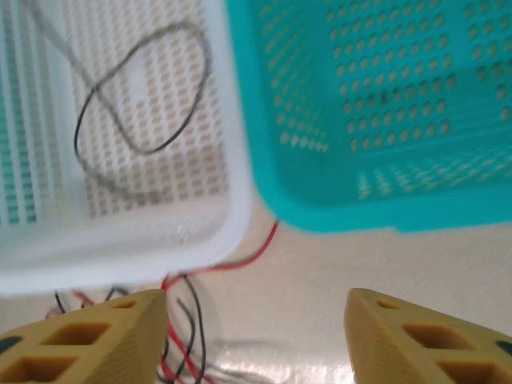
With respect to the gripper, is the teal basket at (376, 100) located on the left or on the right?
right

Give the along-axis distance from the fingertip plane to the white basket at (70, 234). [metres]
0.189

Identify whether the white basket at (70, 234) is left or right of the gripper in the image.
left

The teal basket at (376, 100) — how far ahead of the fingertips along the approach axis (metres)?
0.175

Does the robot need to move its hand up or down, as its camera sees things, to point at the teal basket at (376, 100)?
up

